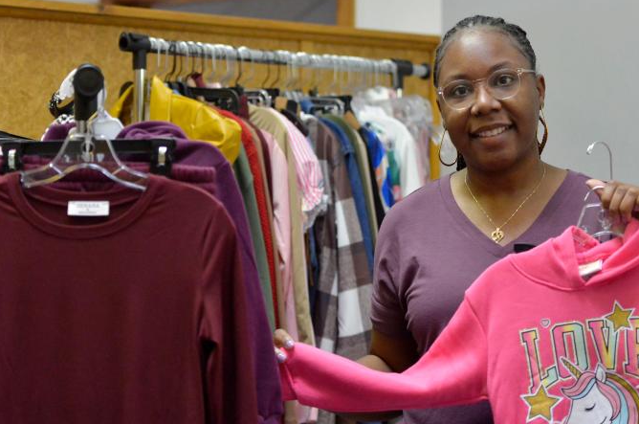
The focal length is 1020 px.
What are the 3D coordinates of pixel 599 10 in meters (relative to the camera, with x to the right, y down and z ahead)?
(0.71, -0.51, 2.59)

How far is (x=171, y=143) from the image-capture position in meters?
1.50

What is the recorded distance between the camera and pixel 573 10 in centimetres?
268

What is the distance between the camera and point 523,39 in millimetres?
1575

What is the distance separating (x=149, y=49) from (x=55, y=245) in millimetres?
1153

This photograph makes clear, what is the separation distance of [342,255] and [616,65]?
0.83 m

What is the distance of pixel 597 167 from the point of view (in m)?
2.58

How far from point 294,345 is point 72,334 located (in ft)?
1.04

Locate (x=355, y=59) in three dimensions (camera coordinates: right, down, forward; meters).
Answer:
(0.11, -0.44, 3.00)

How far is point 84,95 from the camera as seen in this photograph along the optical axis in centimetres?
145

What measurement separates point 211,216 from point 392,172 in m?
1.46

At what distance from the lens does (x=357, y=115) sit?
2.94m

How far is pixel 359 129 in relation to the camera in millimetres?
2778

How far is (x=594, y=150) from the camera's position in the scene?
2574 mm

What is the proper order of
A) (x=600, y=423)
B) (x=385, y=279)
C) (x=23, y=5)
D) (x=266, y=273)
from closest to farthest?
(x=600, y=423), (x=385, y=279), (x=266, y=273), (x=23, y=5)

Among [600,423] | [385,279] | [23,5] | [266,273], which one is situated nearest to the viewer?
[600,423]

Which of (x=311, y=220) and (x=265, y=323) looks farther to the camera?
(x=311, y=220)

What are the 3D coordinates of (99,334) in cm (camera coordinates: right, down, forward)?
(-31, 17, 142)

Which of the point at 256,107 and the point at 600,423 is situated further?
the point at 256,107

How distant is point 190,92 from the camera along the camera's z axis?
247 centimetres

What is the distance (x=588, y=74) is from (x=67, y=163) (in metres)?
1.57

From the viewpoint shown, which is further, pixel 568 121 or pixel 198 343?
pixel 568 121

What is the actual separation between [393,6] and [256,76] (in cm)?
89
